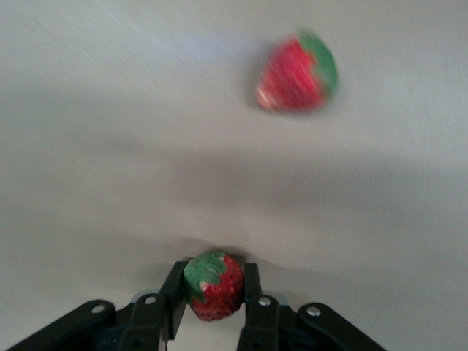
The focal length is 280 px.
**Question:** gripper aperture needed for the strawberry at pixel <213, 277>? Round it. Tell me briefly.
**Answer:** 0.03 m wide.

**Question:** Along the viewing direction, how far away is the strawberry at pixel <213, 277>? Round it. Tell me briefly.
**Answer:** Approximately 0.13 m.

